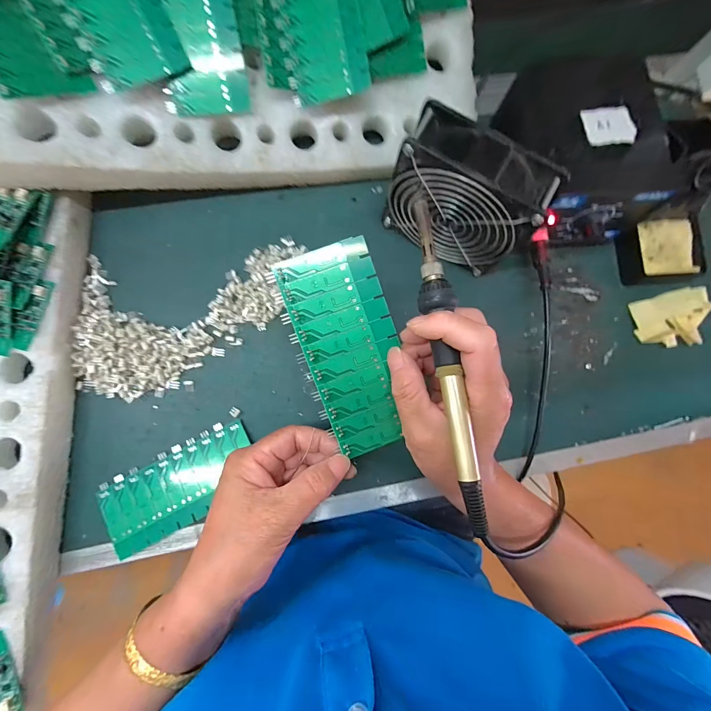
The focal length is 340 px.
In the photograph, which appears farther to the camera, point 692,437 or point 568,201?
point 692,437

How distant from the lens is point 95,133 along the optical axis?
0.904 ft

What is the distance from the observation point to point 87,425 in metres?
0.315

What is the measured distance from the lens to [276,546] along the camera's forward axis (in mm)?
196

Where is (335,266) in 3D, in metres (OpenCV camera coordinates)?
(-0.013, -0.058, 0.220)

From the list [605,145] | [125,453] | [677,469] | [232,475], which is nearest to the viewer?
[232,475]

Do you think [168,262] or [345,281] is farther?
[168,262]

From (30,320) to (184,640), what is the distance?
278 mm

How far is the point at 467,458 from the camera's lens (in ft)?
0.615

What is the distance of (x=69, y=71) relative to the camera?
261 mm

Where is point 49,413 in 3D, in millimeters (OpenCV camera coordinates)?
(-257, 48, 283)

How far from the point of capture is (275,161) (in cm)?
31.3

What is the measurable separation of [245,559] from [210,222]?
1.000ft

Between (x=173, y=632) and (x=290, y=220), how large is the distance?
1.104ft

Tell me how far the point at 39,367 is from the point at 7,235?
4.23 inches

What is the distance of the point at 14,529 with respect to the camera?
0.888 ft

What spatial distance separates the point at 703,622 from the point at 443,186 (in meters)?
0.548

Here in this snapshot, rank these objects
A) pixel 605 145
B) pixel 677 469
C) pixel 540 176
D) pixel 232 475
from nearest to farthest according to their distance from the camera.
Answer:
pixel 232 475
pixel 540 176
pixel 605 145
pixel 677 469

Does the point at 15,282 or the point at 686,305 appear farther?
the point at 686,305

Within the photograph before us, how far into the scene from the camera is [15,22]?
250 mm

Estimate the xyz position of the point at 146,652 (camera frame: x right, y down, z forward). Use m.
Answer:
(-0.119, 0.169, 0.192)

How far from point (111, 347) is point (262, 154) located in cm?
22.5

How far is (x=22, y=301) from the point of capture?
11.11 inches
